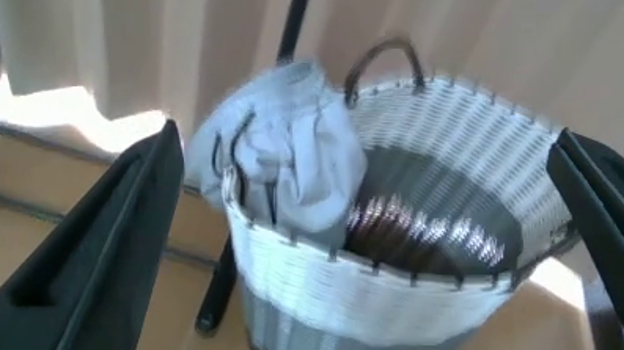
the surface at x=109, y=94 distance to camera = 1066 mm
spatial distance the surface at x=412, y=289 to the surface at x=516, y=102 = 536 mm
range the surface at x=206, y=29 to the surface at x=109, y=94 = 300 mm
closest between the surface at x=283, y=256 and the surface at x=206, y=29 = the surface at x=283, y=256
